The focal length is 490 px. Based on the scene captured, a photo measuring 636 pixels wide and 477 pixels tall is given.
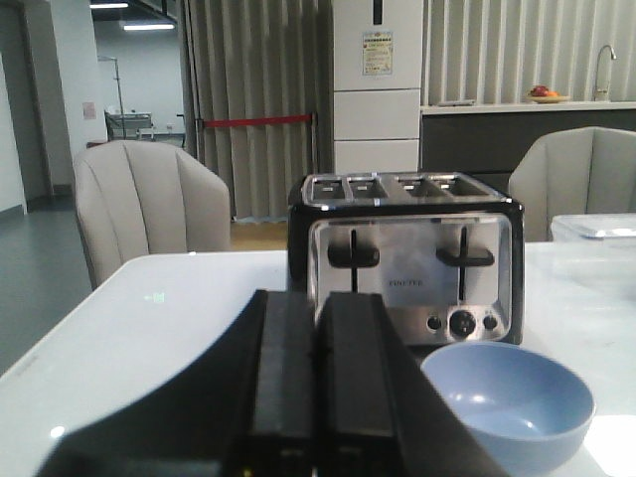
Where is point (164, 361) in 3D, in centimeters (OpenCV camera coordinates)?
(-17.6, 16.5, 55.9)

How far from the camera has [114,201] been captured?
58.77 inches

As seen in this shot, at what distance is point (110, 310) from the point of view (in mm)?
700

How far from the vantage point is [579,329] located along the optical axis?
608 mm

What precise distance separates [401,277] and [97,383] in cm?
34.0

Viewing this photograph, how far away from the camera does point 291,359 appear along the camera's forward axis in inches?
3.52

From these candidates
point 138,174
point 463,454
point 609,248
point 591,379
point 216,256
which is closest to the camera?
point 463,454

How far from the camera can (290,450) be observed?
0.072 metres

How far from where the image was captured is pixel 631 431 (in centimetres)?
42.5

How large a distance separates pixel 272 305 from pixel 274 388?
0.029m

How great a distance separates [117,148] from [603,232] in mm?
1342

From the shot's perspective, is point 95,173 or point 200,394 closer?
point 200,394

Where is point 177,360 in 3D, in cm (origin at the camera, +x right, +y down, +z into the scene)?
(-16.2, 16.4, 56.0)

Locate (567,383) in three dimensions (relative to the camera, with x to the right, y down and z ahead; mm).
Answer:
(210, 140, 414)

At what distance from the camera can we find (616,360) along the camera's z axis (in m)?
0.537

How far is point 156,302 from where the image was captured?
72.0cm

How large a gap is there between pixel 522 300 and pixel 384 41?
3.050m

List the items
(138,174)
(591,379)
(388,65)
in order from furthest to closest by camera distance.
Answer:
(388,65) → (138,174) → (591,379)

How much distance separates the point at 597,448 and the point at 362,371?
42.7cm

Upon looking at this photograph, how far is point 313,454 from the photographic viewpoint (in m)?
0.072

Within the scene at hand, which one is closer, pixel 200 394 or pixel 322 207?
pixel 200 394

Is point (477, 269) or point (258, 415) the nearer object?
point (258, 415)

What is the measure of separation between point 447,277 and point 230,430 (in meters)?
0.482
